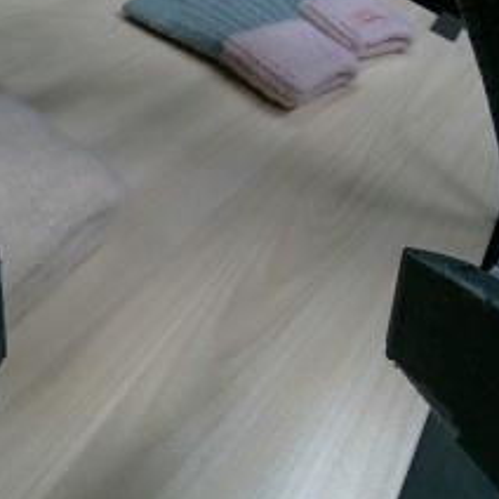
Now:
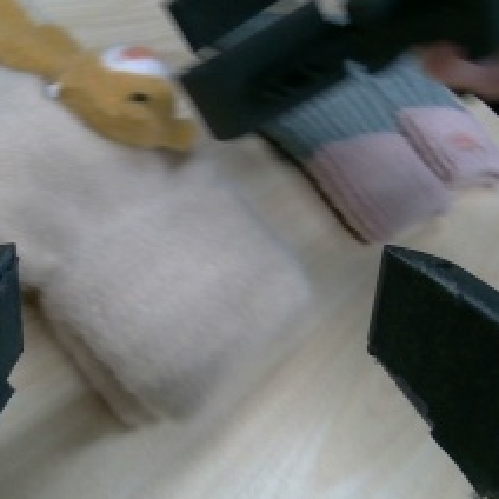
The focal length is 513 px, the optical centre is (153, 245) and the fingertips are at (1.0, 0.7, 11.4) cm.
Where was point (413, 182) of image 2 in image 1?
[319, 52]
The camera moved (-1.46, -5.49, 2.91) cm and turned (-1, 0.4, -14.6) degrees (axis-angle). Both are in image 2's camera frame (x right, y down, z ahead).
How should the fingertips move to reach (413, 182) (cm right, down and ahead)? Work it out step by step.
Match in image 1: (319, 52)
Lens distortion: small
Without the rotation = (319, 52) rotated by (1, -0.4, 14.6) degrees = (361, 90)
Shift in y = 90 − 182 = -92 px
Pixels from centre = 90 − 245 = -155 px
Depth = (focal length × move down − pixels from centre × move ahead) ÷ shift = (513 × (-5.49) − (-155) × 2.91) ÷ (-92) = (-2816.37 − (-451.05)) ÷ (-92) = -2365.32 ÷ (-92) = 25.7 cm
Right of the camera = (x − centre x) × depth ÷ focal length = (413 − 153) × 25.7 ÷ 513 = 13.0 cm
Down from the camera = (y − centre y) × depth ÷ focal length = (182 − 245) × 25.7 ÷ 513 = -3.2 cm
From the fingertips = (right, down, depth) − fingertips = (13.0, -3.2, 25.7) − (1.0, 0.7, 11.4) = (12.0, -3.9, 14.3) cm
Would closing now pinch that exact spot? no
